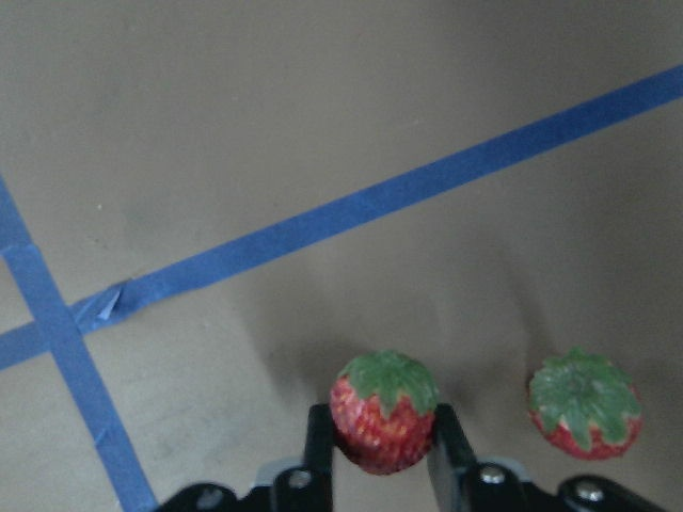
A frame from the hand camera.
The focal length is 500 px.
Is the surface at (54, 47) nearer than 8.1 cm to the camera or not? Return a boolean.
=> False
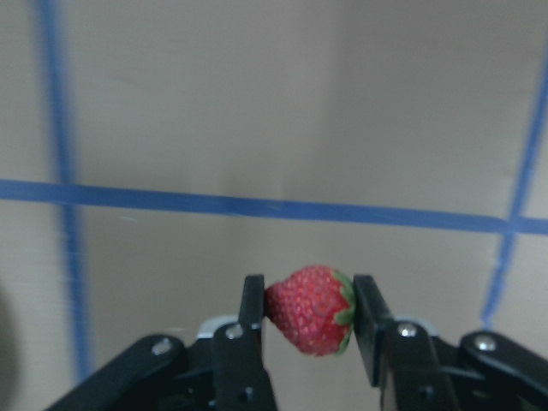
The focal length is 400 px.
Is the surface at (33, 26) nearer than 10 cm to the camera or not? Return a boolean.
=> False
